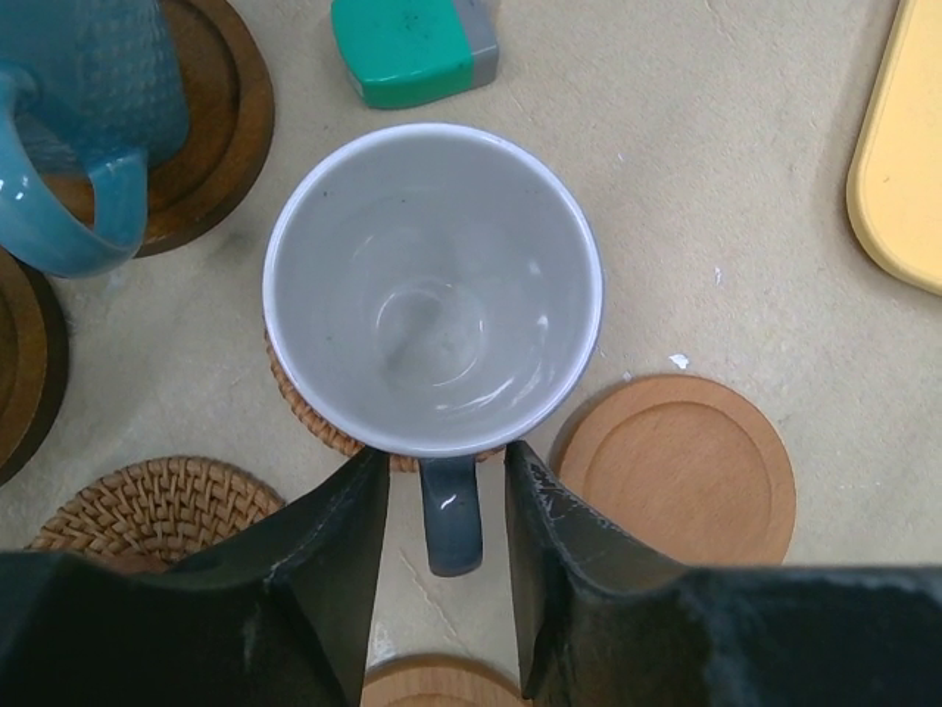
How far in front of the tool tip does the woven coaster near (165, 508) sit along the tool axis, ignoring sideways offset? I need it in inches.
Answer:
0.4 inches
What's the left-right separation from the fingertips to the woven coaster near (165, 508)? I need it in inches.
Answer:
Left by 3.8 inches
